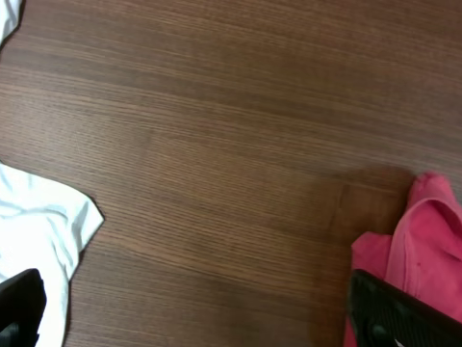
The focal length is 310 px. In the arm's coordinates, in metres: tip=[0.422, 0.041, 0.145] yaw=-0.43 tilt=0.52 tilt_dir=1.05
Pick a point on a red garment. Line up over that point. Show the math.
Red garment: pixel (440, 259)
Going straight down, the gripper lands at: (185, 229)
Gap right in the image ≈ 0.179 m
Gap up in the image ≈ -0.017 m
Image right, in the arm's axes = (cos(yaw), sin(yaw)) = (cos(-0.43), sin(-0.43)) = (0.909, -0.417)
Image up, in the arm's axes = (-sin(yaw), cos(yaw)) = (0.417, 0.909)
Move = gap right × image right + gap up × image up = 0.179 × (0.909, -0.417) + (-0.017) × (0.417, 0.909) = (0.156, -0.090) m
New position = tip + move = (0.422, 0.041) + (0.156, -0.090) = (0.578, -0.049) m
Length of the move = √(0.156² + (-0.090)²) = 0.180 m
Already lined up (within 0.02 m)? 0.180 ≥ 0.02, so no
